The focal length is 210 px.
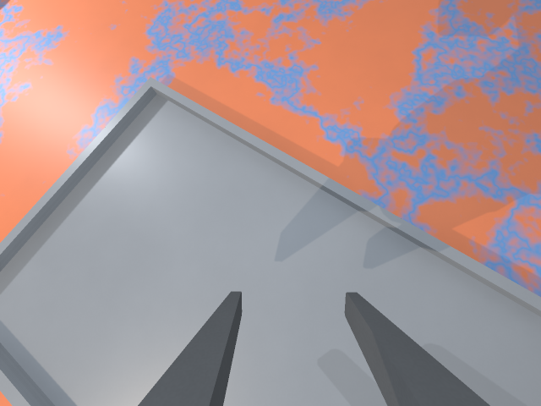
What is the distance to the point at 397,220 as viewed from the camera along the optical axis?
121 millimetres

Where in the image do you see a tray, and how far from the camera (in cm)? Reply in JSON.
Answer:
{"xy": [215, 233], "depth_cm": 13.5}

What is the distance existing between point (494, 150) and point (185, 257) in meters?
0.216

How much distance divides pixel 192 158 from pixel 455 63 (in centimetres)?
21.1

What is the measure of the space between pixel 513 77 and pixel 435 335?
0.189 meters

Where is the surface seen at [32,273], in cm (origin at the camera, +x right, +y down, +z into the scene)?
(-15.9, 4.7, 13.8)

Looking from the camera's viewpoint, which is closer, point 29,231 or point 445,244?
point 445,244

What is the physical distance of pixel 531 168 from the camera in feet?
0.437

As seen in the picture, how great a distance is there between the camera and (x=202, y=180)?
14.5 centimetres

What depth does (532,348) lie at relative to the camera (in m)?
0.108

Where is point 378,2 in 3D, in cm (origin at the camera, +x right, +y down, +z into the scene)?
(9.2, -17.2, 17.7)

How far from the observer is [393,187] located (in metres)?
0.137

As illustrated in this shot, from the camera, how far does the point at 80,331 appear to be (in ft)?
0.416

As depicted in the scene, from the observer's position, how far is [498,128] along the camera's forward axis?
141 mm

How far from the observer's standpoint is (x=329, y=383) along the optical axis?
111 mm

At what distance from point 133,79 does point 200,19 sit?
83 millimetres

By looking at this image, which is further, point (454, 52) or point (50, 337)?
point (454, 52)
